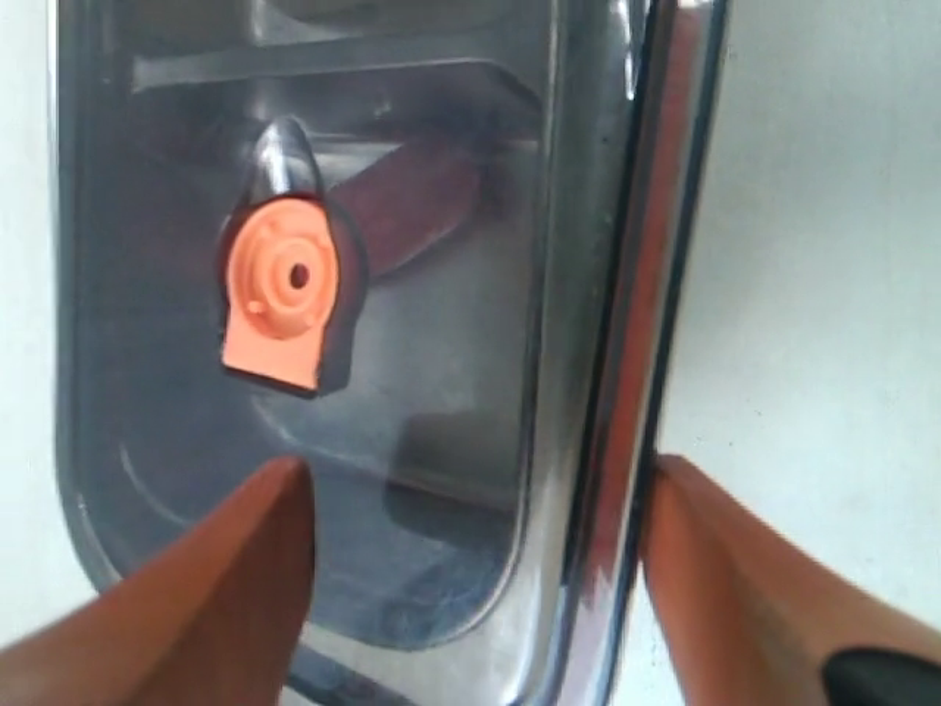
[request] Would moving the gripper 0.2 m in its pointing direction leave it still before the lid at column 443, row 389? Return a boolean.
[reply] false
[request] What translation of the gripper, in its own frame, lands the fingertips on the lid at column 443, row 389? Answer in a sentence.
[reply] The TCP reaches the lid at column 443, row 389 after a tool-frame translation of 0.009 m to the left, 0.022 m down and 0.092 m forward.
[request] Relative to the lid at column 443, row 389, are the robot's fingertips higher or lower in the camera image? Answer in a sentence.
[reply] In the camera image, the robot's fingertips appear lower than the lid at column 443, row 389.
